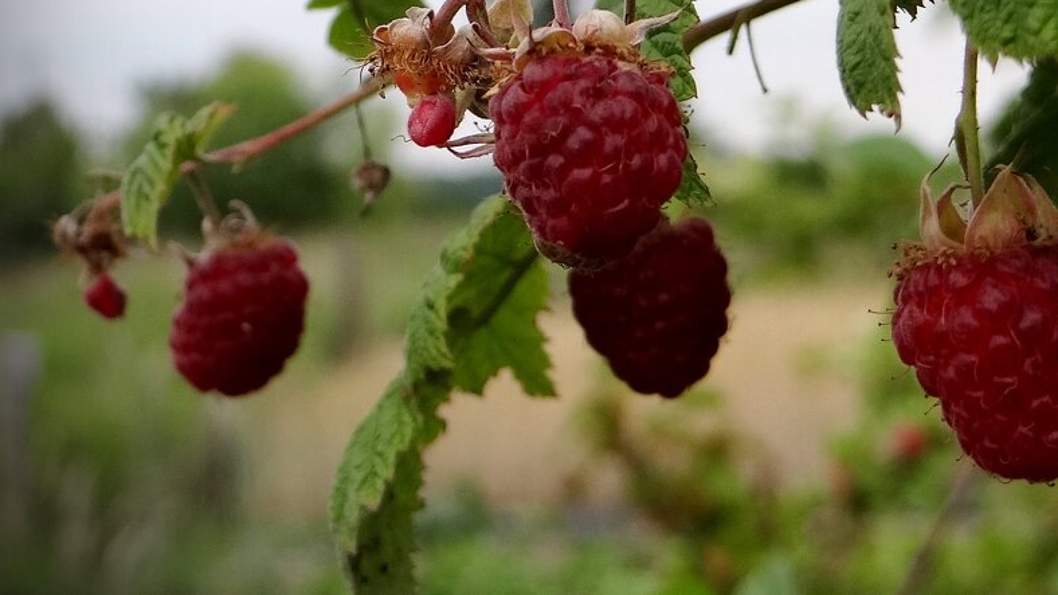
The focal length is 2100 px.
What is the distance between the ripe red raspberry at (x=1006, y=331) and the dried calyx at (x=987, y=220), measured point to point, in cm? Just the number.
1.2

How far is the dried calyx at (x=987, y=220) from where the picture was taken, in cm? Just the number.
20.5

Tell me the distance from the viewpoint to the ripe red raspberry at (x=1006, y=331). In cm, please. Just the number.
19.8

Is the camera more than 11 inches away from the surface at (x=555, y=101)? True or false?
False.

